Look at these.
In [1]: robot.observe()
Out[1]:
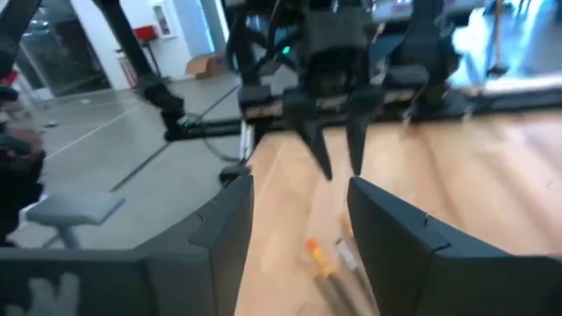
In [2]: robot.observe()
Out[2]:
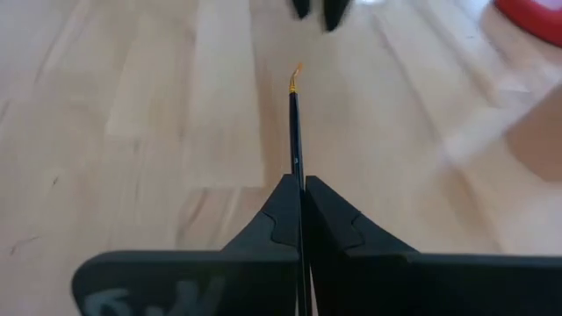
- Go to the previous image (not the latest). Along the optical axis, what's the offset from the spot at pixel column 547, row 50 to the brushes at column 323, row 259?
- Approximately -2.69 meters.
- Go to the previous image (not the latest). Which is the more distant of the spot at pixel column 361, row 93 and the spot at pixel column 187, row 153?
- The spot at pixel column 187, row 153.
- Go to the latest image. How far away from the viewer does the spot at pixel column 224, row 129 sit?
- Approximately 0.18 meters.
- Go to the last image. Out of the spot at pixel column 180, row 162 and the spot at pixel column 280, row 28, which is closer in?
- The spot at pixel column 180, row 162.
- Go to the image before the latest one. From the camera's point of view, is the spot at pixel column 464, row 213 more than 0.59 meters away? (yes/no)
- No.
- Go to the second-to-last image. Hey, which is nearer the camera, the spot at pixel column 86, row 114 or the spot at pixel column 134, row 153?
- The spot at pixel column 134, row 153.
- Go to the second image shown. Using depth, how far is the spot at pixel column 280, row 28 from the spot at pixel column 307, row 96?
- Approximately 0.09 meters.
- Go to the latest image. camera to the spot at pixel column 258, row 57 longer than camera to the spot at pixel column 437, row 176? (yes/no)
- Yes.
